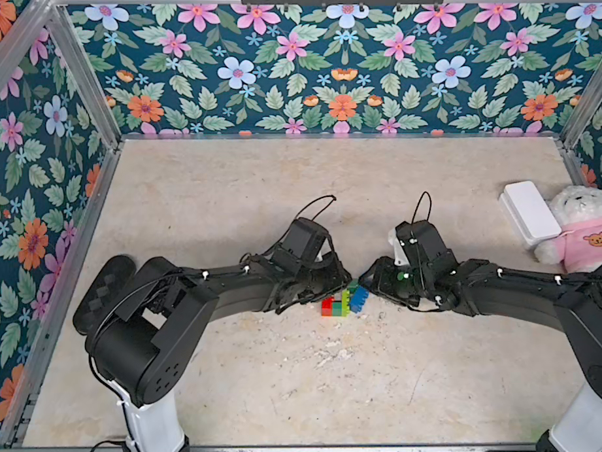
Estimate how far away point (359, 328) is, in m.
0.911
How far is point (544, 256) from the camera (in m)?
0.958
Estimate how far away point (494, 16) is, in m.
1.008
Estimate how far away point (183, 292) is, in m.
0.536
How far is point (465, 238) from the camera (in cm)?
104.2
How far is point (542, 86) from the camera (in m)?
1.151
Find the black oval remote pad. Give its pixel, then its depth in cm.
(119, 273), 95.8 cm
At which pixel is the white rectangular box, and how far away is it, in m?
(529, 213), 1.025 m
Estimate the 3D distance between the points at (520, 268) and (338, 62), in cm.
59.4
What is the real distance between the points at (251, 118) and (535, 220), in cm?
70.0
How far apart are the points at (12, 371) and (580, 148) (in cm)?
136.0
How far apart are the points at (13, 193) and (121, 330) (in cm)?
54.9
